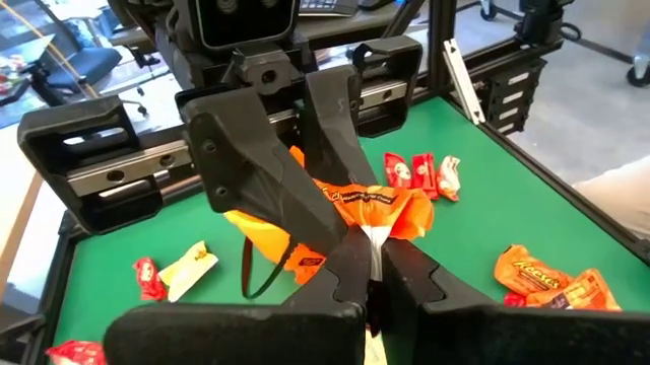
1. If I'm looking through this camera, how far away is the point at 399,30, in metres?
~0.515 m
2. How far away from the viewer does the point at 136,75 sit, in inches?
~110.5 in
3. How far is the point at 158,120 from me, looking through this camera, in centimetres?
~250.9 cm
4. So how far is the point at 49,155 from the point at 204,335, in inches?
~4.9 in
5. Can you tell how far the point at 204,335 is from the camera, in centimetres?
~3.6 cm
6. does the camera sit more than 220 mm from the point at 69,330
yes
